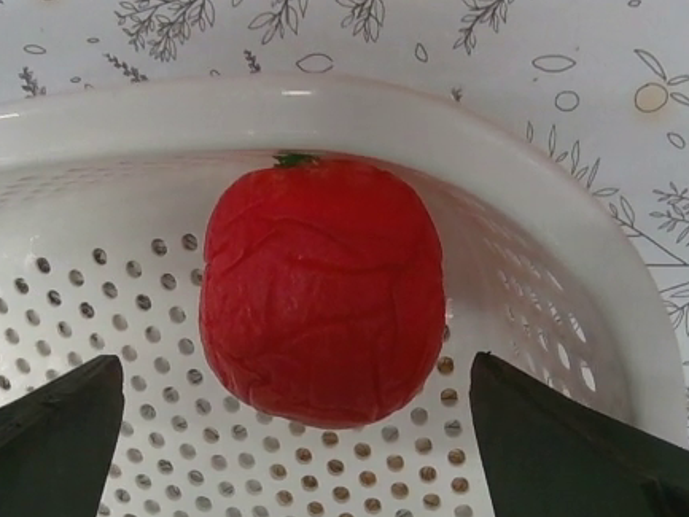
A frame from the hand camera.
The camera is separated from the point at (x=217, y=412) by 0.217 m.
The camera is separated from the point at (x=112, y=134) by 0.105 m.
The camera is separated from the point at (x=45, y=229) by 0.200 m.
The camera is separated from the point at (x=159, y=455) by 0.225 m.
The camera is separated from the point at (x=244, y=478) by 0.225 m.
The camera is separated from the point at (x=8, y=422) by 0.094 m.
